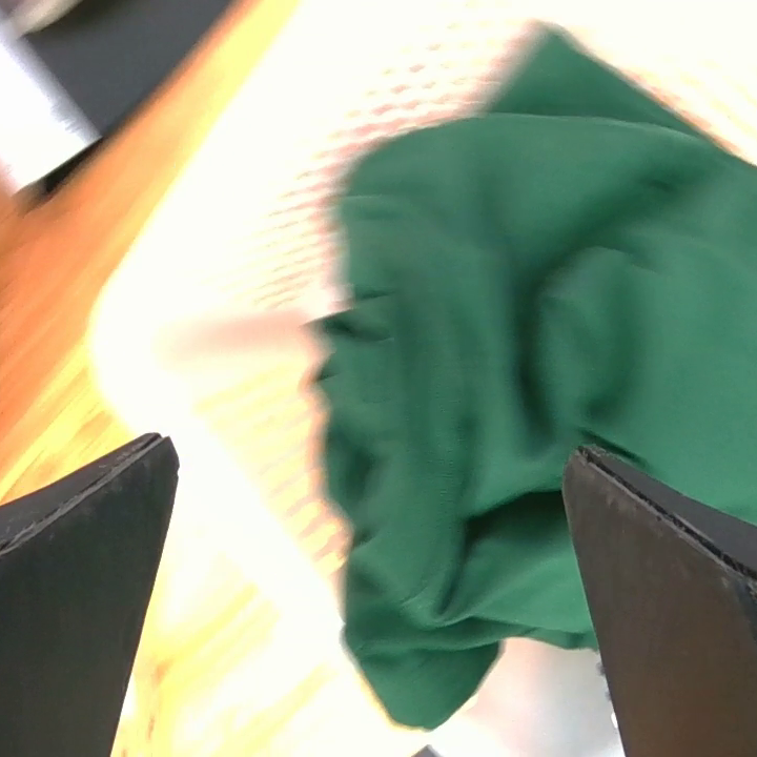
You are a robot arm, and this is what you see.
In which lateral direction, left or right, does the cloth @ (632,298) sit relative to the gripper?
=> right
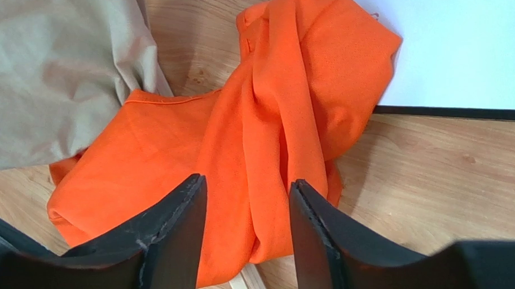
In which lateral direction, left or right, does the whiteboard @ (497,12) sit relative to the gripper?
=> right
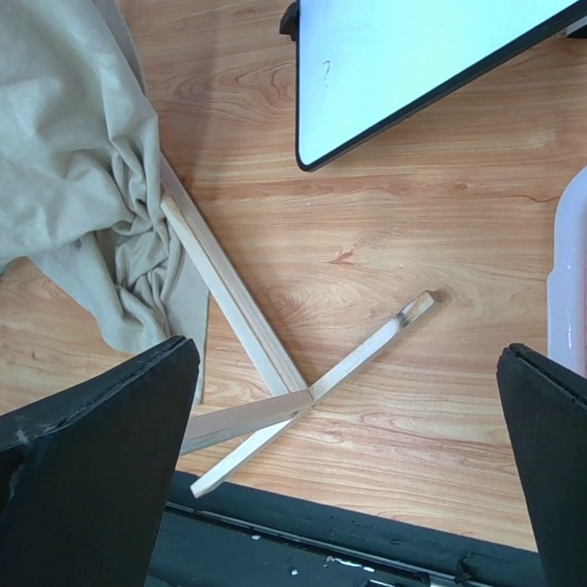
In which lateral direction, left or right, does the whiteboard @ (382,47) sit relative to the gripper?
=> right
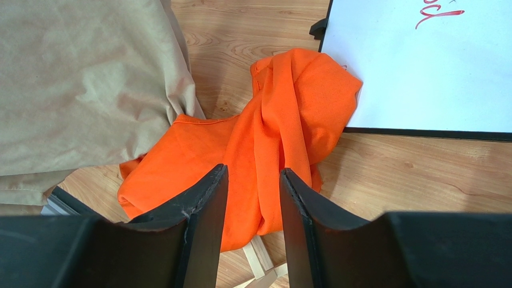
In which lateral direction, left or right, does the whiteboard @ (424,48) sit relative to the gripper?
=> right
